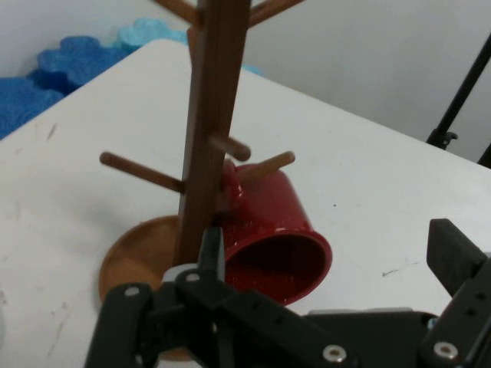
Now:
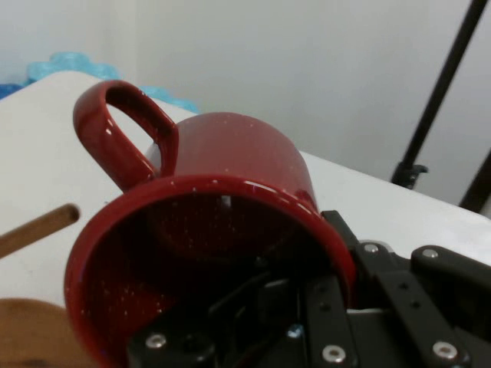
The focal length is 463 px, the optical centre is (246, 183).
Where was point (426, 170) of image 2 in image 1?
[456, 137]
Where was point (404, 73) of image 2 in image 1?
[438, 48]
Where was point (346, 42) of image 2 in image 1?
[389, 17]
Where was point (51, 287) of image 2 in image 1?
hidden
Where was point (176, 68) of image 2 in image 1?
hidden
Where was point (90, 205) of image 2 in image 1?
hidden
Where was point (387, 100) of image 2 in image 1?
[420, 70]
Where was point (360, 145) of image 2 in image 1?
[391, 110]
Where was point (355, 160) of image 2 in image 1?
[384, 123]
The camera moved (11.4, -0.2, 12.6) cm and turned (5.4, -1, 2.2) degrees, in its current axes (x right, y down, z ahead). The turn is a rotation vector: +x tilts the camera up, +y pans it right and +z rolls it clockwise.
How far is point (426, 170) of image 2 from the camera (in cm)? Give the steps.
Same point in image 1: (456, 137)
Lens distortion: small
Corrected for the turn = (456, 137) rotated by (-5.4, 1, -2.2) degrees = (463, 172)
Disparity in x = 463 - 426 = 37 px
Pixels from centre = 463 - 246 = 217 px
Depth = (focal length * move right - pixels from centre * move ahead) / disparity = (463 * 11.4 - 217 * 12.6) / 37 = (5278.2 - 2734.2) / 37 = 2544 / 37 = 68.8 cm
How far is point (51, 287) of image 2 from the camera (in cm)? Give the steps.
Same point in image 1: hidden, so can't triangulate
Depth ~ 37.2 cm
